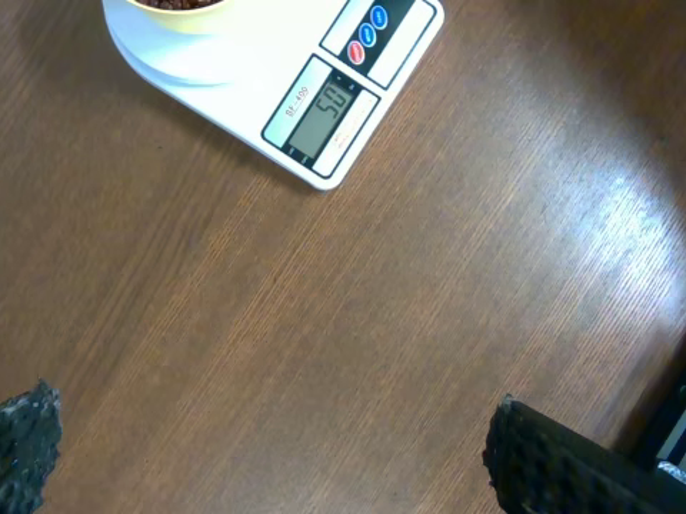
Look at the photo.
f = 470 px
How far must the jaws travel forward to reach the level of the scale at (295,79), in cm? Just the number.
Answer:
26.1
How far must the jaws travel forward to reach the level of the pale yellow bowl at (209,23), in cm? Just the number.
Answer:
22.8
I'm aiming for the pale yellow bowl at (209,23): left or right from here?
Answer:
left
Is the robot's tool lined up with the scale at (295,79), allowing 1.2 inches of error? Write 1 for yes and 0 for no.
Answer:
0
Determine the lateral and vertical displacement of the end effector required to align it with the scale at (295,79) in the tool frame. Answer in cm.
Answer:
1.0 right, then 4.3 up
